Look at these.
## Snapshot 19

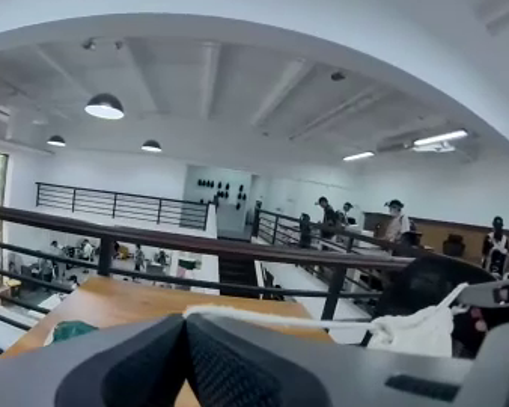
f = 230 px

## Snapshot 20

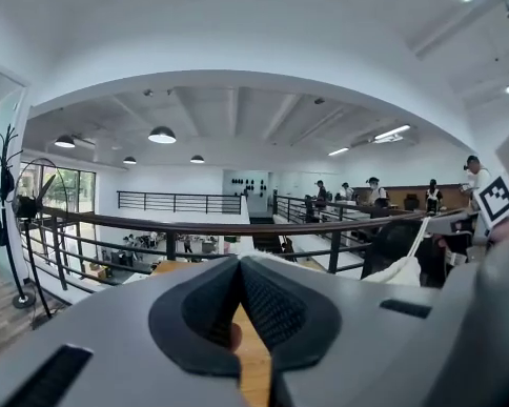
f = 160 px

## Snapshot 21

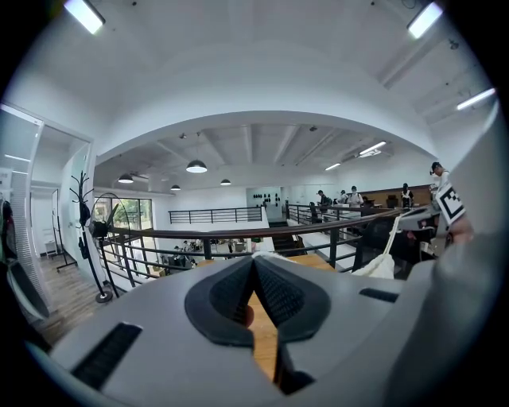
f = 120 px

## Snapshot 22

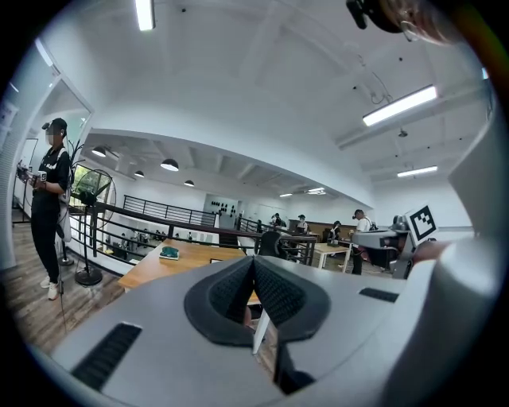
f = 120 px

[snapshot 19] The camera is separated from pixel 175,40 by 3.01 m.
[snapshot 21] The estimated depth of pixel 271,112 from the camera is 1.04 m.
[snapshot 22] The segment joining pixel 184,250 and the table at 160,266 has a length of 0.43 m.
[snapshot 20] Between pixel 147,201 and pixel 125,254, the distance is 2.48 m.
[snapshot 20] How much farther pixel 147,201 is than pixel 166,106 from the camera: 2.79 m.
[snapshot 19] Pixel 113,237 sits 0.96 m from the camera.
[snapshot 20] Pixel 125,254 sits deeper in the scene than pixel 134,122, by 1.27 m.
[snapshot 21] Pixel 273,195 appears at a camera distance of 7.46 m.
